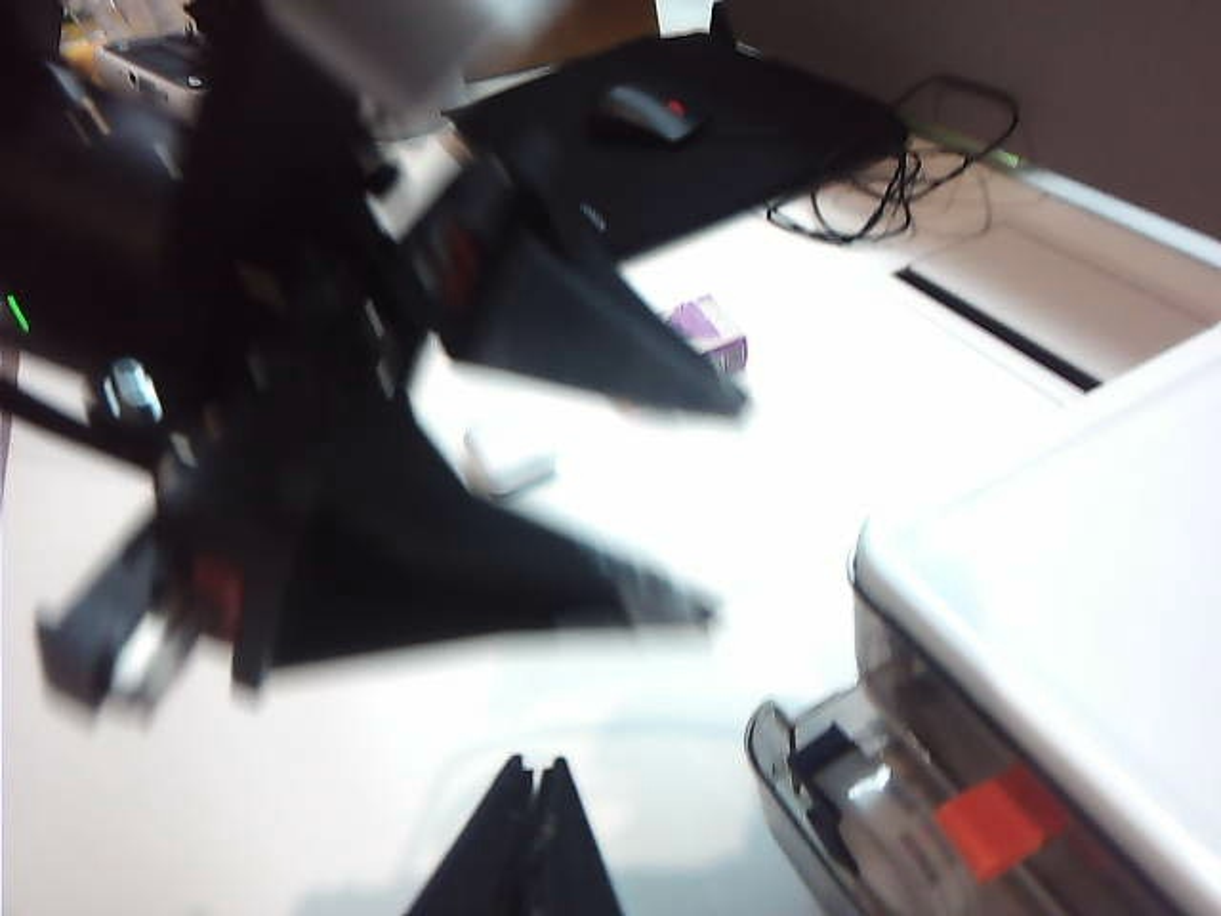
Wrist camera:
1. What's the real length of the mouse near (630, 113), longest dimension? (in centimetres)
It comes to about 9.2 cm.
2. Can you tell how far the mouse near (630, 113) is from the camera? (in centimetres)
I'd say 71.1 cm.
